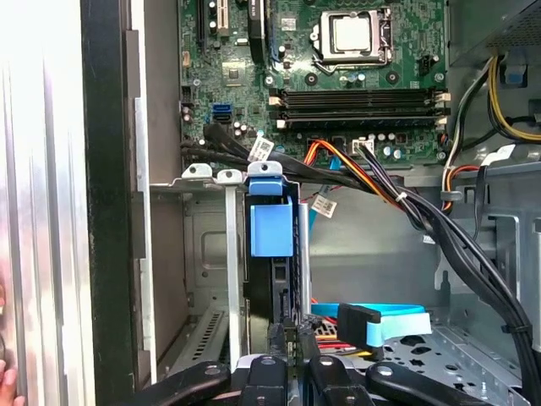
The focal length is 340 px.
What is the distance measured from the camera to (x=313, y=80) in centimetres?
30.7

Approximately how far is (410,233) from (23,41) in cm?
42.3

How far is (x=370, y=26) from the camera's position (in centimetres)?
30.4

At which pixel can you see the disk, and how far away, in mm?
(272, 291), 175 mm

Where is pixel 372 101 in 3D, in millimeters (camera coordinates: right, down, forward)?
(92, -95, 301)

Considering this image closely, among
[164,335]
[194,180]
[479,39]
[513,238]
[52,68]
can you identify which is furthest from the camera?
[52,68]

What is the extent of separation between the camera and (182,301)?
29.5cm

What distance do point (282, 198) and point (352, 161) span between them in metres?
0.10

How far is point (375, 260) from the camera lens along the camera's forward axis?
329 mm

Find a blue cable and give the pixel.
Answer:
[392, 319]

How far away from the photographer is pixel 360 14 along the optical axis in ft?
1.00

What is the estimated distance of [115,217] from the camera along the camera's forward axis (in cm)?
15.1

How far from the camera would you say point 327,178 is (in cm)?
24.9

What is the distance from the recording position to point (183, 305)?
0.975 feet

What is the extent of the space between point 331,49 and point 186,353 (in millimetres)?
279

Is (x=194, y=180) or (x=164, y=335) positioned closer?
(x=194, y=180)

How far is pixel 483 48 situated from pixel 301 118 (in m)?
0.17

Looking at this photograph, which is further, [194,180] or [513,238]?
[513,238]

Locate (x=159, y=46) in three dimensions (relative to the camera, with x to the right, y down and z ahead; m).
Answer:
(-0.083, -0.120, 0.248)
